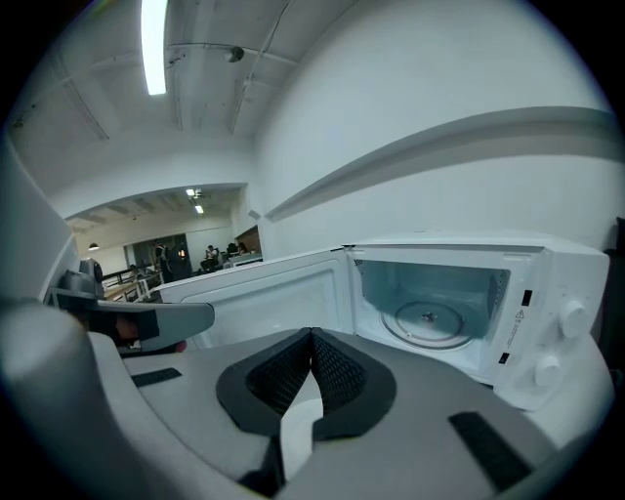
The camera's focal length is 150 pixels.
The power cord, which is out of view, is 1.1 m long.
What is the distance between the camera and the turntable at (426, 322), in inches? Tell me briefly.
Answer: Roughly 11.3 inches from the viewpoint.
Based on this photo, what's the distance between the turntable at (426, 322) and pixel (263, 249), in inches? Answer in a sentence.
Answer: I get 105.5 inches.
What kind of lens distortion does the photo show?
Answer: The photo has a strong fisheye distortion with dark, rounded corners.
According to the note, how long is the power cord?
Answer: The power cord is 1.1 m long.
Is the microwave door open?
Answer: Yes, the microwave door is open.
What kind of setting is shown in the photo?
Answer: It is an indoor space with white walls that opens onto a larger work area in the background.
